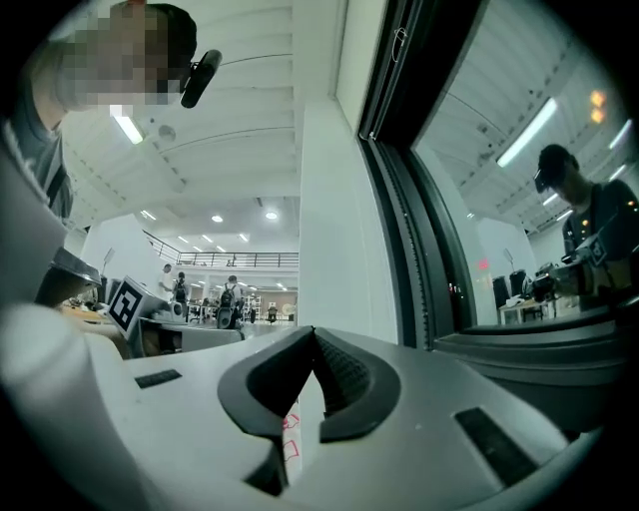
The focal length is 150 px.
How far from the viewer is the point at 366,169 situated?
496 millimetres

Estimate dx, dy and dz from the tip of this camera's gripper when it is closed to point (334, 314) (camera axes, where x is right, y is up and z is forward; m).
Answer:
(0.050, -0.092, 0.232)

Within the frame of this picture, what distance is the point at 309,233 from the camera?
0.408 metres

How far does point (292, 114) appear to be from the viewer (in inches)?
42.74

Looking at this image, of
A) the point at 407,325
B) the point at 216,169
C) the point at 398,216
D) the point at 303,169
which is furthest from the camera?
the point at 216,169

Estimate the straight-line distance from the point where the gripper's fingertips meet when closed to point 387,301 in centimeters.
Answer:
31.9

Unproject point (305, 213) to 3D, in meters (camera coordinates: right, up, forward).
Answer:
(-0.034, 0.118, 0.429)

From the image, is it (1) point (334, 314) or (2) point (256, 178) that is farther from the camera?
(2) point (256, 178)

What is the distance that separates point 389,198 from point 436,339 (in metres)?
0.410

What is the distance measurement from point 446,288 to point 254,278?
12.031 feet

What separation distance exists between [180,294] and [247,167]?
310.8cm

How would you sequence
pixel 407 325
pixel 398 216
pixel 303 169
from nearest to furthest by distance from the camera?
pixel 407 325 → pixel 398 216 → pixel 303 169

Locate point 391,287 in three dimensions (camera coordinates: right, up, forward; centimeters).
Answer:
(19.5, -9.0, 36.4)

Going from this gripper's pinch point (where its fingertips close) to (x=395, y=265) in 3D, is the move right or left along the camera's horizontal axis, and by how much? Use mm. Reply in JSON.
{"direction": "right", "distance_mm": 213}

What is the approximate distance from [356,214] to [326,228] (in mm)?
104

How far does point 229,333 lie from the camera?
0.158 meters

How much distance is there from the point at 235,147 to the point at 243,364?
6.496ft

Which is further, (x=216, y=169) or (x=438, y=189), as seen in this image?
(x=216, y=169)

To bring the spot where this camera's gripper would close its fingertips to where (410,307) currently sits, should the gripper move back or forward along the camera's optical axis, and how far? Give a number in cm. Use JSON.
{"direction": "forward", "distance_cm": 21.8}

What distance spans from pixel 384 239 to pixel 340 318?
0.249m

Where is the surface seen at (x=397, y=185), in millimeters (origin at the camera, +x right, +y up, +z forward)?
(244, 206, 399)

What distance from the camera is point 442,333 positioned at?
0.259 meters

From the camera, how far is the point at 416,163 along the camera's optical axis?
447mm

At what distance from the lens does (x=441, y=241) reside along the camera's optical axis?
337 millimetres

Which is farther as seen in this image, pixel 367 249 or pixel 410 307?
pixel 367 249

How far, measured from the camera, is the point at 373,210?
0.443 meters

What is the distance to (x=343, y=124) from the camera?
24.46 inches
